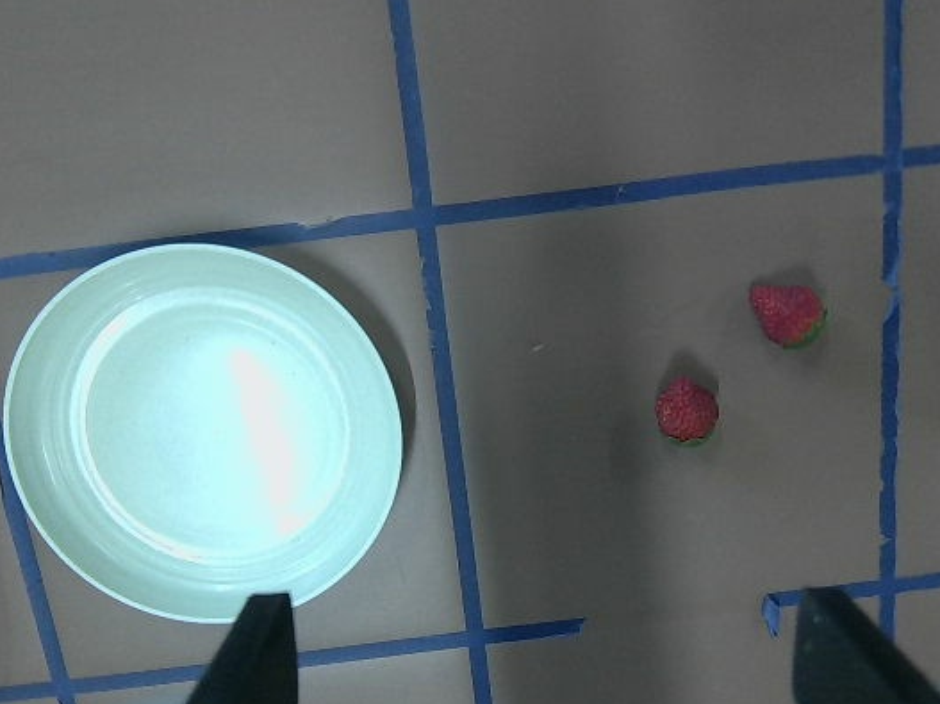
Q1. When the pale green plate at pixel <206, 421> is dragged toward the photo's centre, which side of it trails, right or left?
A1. left

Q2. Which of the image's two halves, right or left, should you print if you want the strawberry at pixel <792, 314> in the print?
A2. right

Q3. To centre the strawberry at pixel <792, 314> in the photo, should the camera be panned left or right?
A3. right

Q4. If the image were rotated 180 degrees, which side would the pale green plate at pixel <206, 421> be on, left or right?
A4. right

